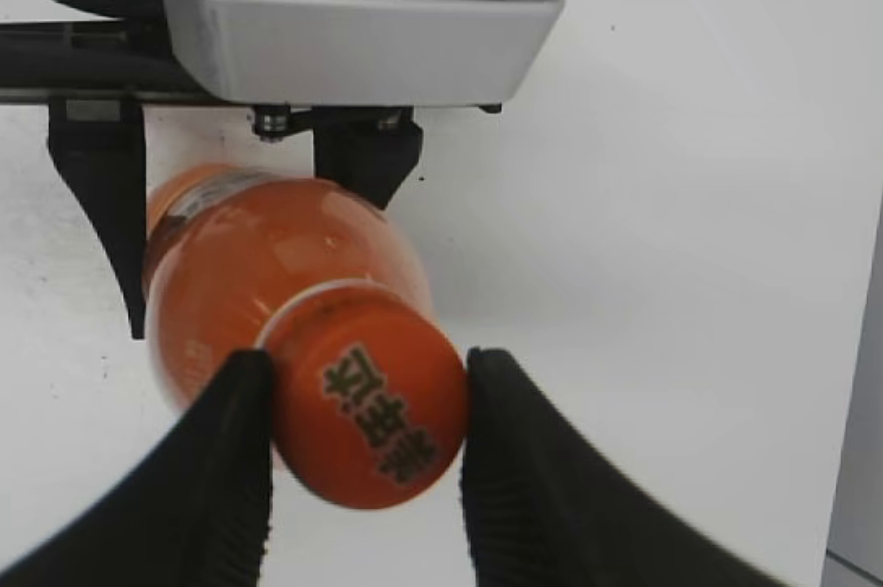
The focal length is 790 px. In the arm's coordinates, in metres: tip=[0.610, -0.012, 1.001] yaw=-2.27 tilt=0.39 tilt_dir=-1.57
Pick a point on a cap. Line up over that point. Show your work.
Cap: pixel (372, 412)
Where the gripper would land: (370, 416)
Error right in the picture: about -0.005 m
Error up in the picture: about 0.005 m
Picture right, in the arm's axes = (cos(yaw), sin(yaw)) = (cos(-2.27), sin(-2.27)) = (-0.644, -0.765)
Picture up, in the arm's axes = (-sin(yaw), cos(yaw)) = (0.765, -0.644)
Move = error right * picture right + error up * picture up = -0.005 * (-0.644, -0.765) + 0.005 * (0.765, -0.644) = (0.007, 0.001) m
Target = tip + move = (0.610, -0.012) + (0.007, 0.001) = (0.617, -0.011) m
Distance to move = sqrt(0.007^2 + 0.001^2) = 0.007 m
Lined up before the move (within 0.02 m)? 0.007 < 0.02, so yes
